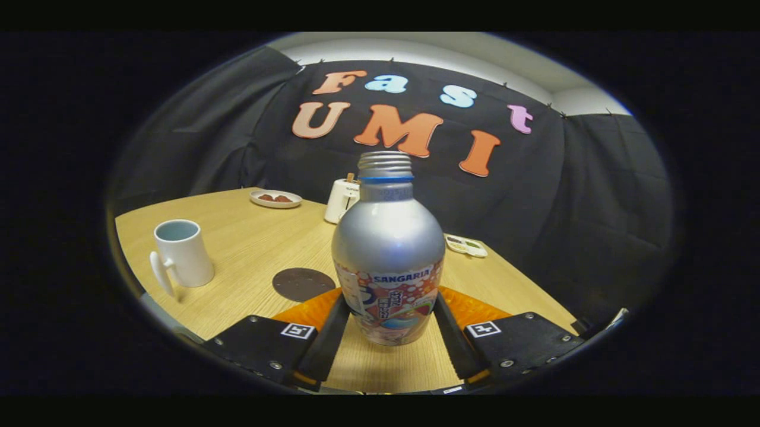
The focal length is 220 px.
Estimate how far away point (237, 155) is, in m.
0.916
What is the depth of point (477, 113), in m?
0.762
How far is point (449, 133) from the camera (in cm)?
80.2
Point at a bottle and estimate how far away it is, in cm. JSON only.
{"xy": [389, 245], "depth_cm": 8.6}
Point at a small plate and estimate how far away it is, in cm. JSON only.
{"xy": [270, 203], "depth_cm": 55.7}
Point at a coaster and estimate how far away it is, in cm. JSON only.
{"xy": [299, 283], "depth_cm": 23.2}
